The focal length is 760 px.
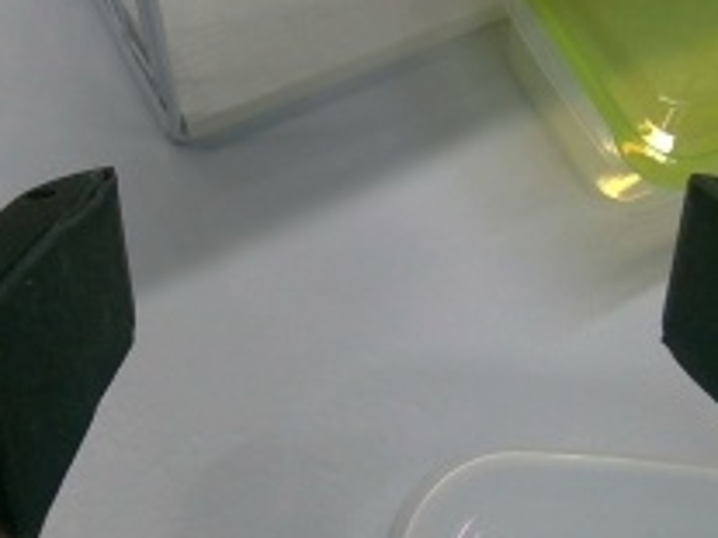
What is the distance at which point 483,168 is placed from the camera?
27.1cm

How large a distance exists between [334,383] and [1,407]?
165mm

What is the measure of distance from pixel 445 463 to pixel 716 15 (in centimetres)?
19.2

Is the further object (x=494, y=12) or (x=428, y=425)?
(x=494, y=12)

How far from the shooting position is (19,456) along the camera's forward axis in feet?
0.24

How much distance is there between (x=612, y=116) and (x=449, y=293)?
0.247 ft

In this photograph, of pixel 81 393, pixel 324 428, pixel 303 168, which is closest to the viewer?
pixel 81 393

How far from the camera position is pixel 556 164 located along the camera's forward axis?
276mm

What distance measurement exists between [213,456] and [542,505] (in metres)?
0.10

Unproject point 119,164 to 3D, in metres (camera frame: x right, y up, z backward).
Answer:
(-0.082, 0.036, -0.256)

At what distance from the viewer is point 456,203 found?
0.867 feet

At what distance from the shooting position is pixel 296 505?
0.714ft

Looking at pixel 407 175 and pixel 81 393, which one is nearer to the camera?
pixel 81 393

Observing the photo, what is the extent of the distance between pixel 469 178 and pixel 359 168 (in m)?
0.04

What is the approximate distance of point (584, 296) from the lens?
255mm

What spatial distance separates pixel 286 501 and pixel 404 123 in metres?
0.14

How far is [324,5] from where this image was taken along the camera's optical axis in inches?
10.88

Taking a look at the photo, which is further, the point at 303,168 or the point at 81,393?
the point at 303,168

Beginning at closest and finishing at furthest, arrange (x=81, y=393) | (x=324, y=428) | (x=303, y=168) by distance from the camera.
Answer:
(x=81, y=393), (x=324, y=428), (x=303, y=168)

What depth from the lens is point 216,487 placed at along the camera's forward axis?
21.7 cm

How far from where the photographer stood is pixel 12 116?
259 mm

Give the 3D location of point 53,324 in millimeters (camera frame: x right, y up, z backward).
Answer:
(-33, -6, -81)

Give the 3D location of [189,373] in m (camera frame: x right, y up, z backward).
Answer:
(-0.052, -0.031, -0.229)
